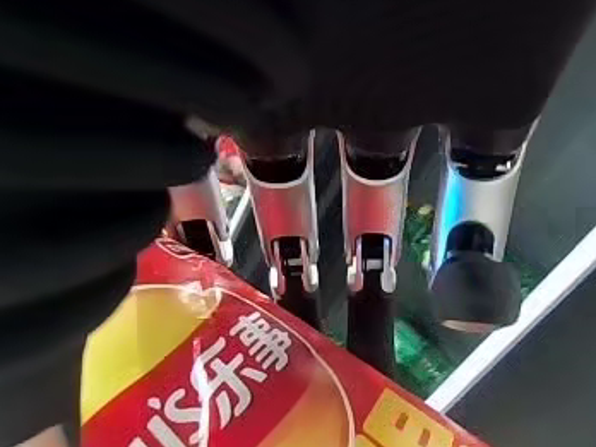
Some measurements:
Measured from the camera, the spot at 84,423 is 0.102 metres away.
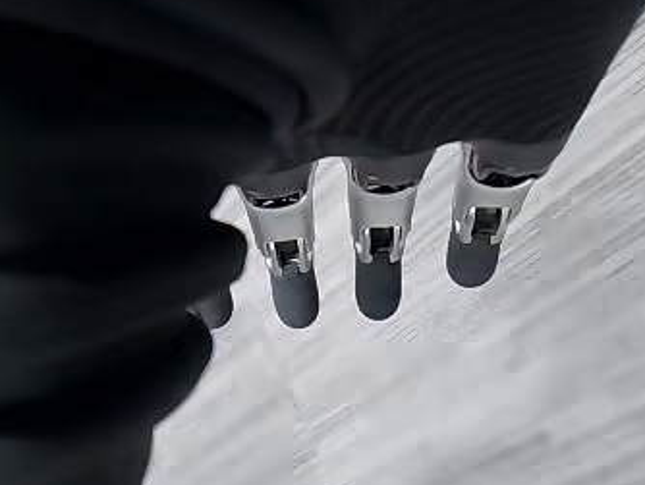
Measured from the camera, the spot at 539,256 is 0.609 metres away.
